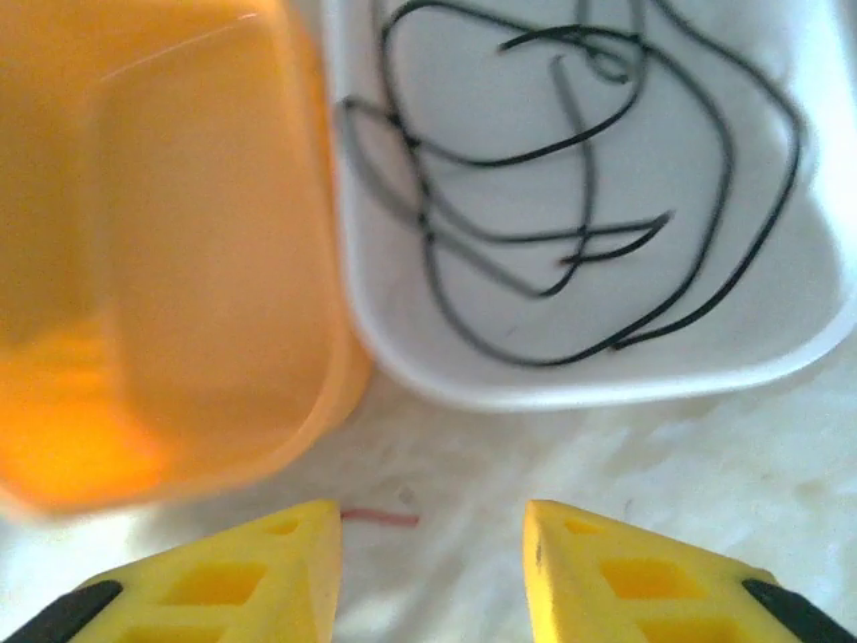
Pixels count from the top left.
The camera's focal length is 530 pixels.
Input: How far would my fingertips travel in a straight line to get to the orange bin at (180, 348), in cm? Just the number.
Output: 20.7
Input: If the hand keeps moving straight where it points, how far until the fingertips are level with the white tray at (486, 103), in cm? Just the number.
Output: 19.5
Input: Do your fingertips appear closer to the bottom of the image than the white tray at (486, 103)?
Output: yes
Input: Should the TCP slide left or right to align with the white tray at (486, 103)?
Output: right
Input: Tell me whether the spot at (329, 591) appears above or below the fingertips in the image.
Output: below
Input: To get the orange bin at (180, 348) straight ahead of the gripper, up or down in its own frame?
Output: down
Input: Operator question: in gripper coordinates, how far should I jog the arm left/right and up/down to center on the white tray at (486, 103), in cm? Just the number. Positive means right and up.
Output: (2.7, 6.0)
